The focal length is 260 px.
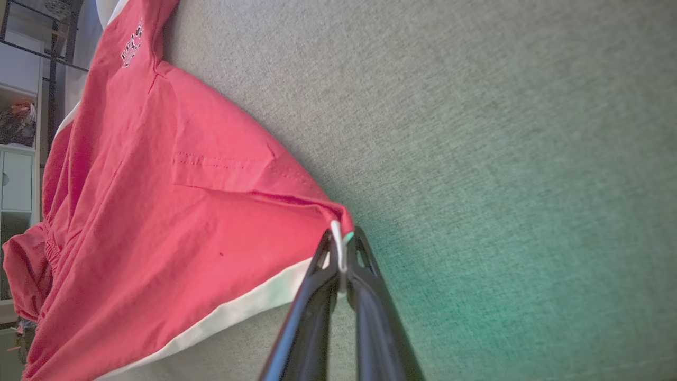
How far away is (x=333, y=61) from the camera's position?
130 millimetres

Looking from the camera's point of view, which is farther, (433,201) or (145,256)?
(145,256)

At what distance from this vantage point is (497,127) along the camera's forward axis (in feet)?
0.315

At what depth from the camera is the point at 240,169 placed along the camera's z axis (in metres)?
0.129

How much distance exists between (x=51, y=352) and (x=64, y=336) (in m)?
0.016

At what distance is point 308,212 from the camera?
0.122 metres

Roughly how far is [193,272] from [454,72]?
6.72 inches

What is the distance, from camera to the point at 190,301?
0.150m

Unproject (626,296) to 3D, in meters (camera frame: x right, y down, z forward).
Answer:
(0.091, 0.034, 0.078)

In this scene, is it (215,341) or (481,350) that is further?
(215,341)

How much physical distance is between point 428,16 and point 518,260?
10.1 centimetres

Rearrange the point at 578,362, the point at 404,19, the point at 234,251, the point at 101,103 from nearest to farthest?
the point at 578,362 → the point at 404,19 → the point at 234,251 → the point at 101,103

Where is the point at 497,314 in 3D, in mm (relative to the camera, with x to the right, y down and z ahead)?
(60, 47, 97)

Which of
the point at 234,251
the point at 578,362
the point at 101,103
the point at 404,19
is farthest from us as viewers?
the point at 101,103

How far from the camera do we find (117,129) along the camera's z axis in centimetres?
20.1

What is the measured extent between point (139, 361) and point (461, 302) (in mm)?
202

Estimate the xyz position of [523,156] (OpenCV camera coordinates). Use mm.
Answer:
(65, -11, 92)

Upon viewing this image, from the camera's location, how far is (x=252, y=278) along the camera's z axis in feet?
0.429

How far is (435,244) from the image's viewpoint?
10.8 cm

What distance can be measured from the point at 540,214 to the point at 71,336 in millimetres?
306

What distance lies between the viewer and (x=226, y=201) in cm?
14.9
